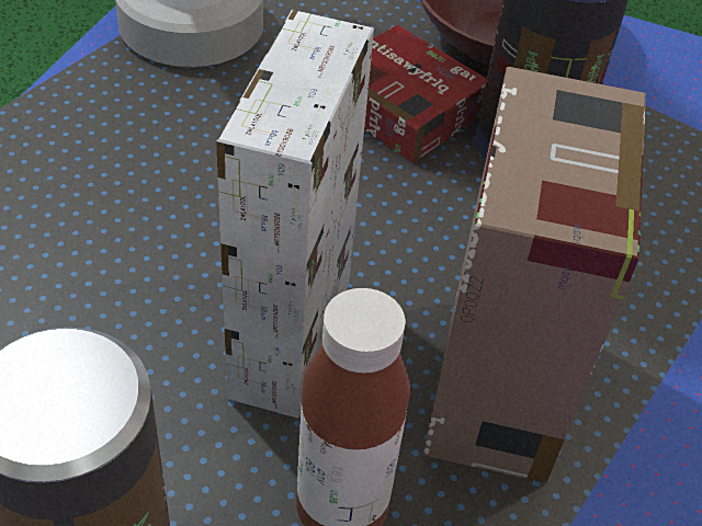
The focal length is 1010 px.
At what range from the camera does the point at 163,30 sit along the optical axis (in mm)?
659

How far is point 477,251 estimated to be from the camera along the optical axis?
382mm

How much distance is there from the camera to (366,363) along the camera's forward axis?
366 mm

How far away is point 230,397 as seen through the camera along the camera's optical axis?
0.504 m

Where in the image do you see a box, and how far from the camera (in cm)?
(418, 94), 63.7 cm

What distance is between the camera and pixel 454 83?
25.49 inches

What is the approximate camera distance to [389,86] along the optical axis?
641 mm

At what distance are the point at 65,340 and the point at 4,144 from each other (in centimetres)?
28.8

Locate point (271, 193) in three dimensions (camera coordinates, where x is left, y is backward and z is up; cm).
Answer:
(3.1, -39.2, 2.7)

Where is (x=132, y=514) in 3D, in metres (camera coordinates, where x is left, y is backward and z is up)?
(0.082, -0.381, -0.095)

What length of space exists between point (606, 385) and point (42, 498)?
301 mm

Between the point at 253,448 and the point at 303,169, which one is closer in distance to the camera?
the point at 303,169

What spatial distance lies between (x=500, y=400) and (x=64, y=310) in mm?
240

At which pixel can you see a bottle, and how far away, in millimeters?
(352, 412), 383 millimeters

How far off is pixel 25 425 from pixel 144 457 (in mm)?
44

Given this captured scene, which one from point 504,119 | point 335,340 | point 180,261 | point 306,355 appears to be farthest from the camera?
point 180,261

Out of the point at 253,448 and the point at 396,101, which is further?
the point at 396,101

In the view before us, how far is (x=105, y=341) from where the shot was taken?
37.5cm

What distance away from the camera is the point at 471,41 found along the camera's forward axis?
26.00 inches
